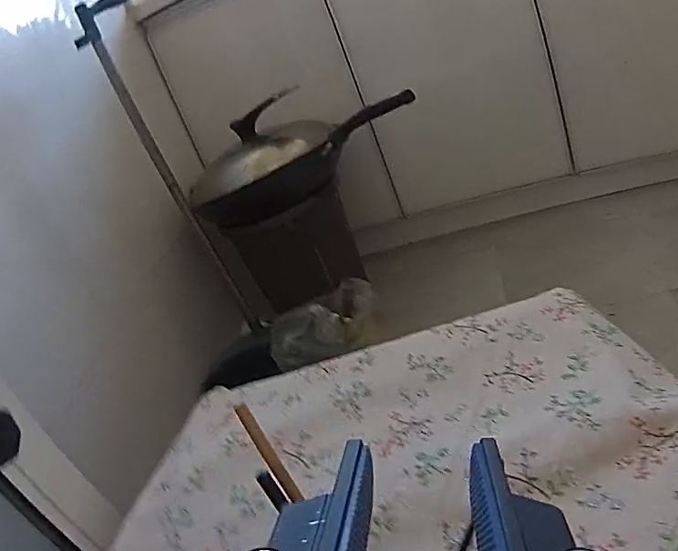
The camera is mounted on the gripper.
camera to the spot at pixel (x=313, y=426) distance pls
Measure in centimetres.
52.7 cm

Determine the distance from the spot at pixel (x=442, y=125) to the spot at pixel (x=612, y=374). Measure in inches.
32.9 in

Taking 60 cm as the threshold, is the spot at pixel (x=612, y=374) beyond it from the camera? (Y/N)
N

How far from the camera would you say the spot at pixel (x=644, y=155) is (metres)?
1.126 m

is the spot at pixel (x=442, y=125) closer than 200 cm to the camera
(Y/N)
Y

